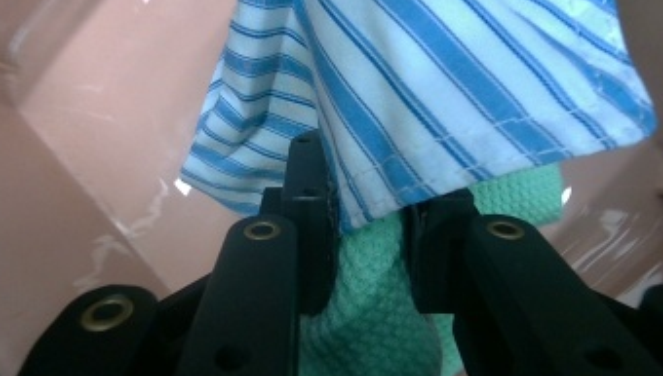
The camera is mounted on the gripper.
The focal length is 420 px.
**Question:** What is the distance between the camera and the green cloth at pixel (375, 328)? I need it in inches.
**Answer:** 3.3

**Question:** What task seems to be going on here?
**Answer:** The robot seems to be picking up or moving cloths.

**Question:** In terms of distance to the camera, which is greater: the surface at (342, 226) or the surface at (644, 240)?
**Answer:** surface at (644, 240)

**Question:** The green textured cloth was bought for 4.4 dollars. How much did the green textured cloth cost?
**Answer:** 4.4 dollars

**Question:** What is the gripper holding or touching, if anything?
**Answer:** Its fingers are touching a blue and white striped cloth and a green textured cloth.

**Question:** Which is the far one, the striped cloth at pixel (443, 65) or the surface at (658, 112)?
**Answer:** surface at (658, 112)

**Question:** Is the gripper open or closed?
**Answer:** The gripper is partly open, with a gap between its fingers.

